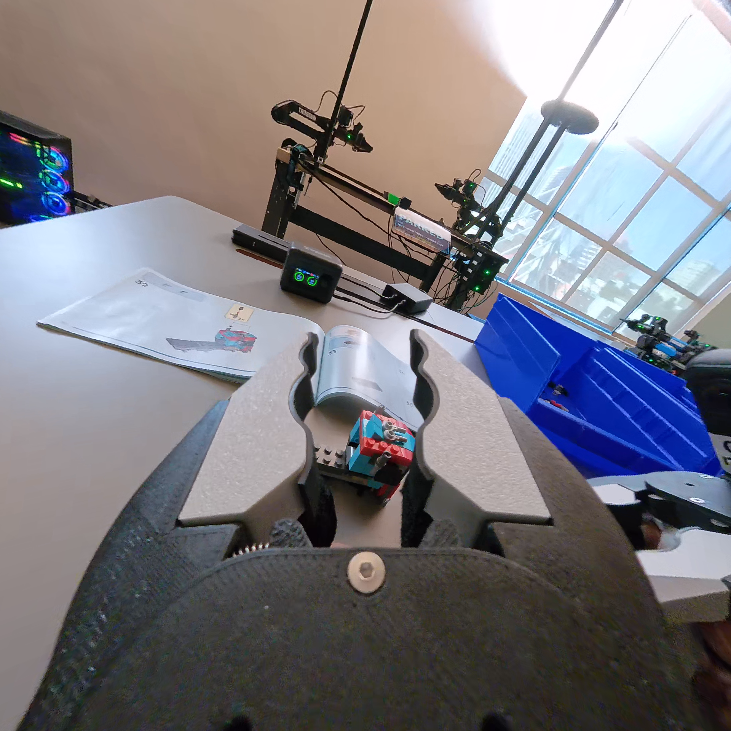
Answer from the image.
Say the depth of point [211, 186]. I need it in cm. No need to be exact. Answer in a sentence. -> The range from the camera to point [211, 186] is 227 centimeters.
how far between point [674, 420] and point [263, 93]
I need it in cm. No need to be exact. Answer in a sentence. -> The straight-line distance between point [674, 420] and point [263, 93] is 267 centimeters.
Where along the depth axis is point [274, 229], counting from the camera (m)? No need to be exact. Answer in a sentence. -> Looking through the camera, point [274, 229] is about 1.59 meters away.
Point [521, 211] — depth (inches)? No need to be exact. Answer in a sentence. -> Measured from the camera, point [521, 211] is 107 inches away.
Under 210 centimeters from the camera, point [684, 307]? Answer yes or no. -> no
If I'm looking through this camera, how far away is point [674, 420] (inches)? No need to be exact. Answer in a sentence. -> The camera is separated from point [674, 420] by 15 inches.
